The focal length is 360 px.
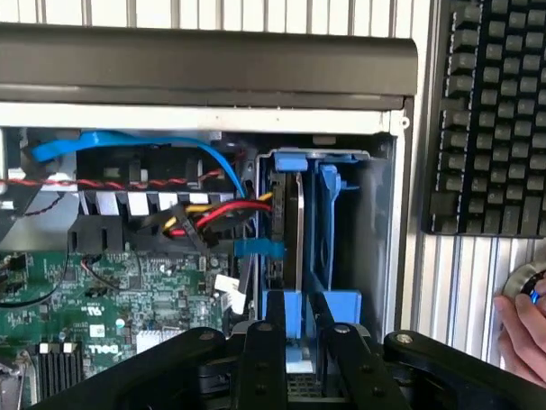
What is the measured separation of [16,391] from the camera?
1.072 feet

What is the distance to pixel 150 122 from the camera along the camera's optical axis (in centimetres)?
16.4

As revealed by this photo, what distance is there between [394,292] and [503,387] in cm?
10.6

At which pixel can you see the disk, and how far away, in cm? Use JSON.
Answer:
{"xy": [297, 242], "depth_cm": 19.6}

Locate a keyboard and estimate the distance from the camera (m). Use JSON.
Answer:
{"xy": [494, 112], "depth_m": 0.316}

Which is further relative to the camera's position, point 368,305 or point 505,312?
point 505,312

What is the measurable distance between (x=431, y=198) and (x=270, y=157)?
0.677ft

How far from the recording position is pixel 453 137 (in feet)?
1.021

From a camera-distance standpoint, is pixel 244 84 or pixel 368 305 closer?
pixel 244 84

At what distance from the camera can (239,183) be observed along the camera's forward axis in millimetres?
231

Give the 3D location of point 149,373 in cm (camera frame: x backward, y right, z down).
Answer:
(-8.3, -2.9, 4.0)

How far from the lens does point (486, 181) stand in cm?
31.9

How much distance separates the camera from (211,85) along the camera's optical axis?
0.163 m

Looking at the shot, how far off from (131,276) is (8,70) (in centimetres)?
21.0

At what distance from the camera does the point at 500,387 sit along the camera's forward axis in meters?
0.080

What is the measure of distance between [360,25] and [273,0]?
0.280ft

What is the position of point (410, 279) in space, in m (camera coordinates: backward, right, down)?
(-0.367, 0.142, 0.077)

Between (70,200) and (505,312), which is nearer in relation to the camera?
(70,200)

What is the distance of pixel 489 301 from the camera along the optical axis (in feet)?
1.238
